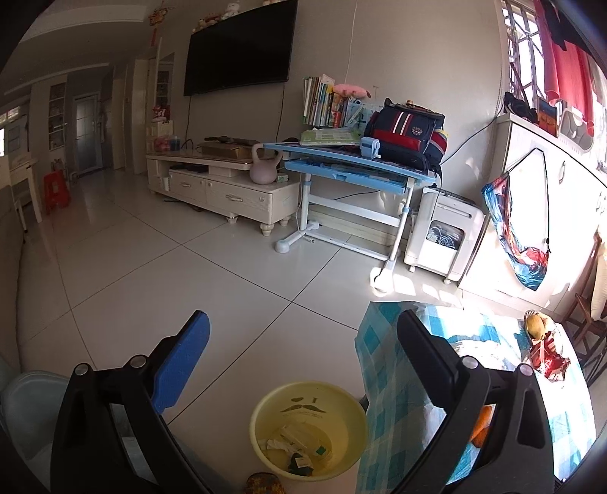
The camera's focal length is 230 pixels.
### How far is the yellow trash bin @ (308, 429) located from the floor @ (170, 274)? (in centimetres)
95.7 centimetres

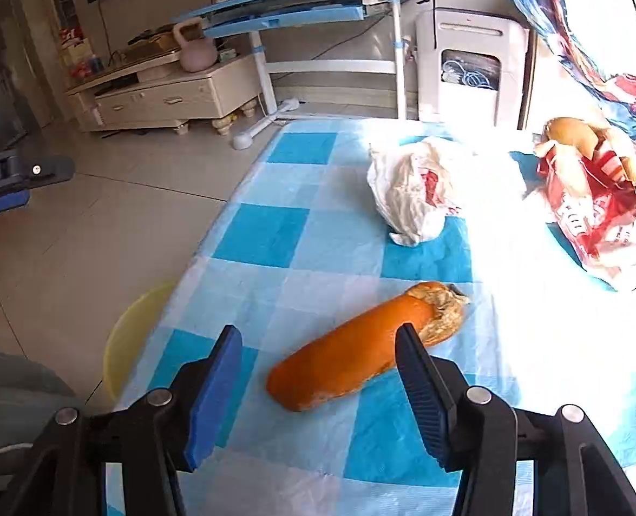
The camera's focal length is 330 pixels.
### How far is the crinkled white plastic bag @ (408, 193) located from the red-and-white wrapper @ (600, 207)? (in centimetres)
14.2 centimetres

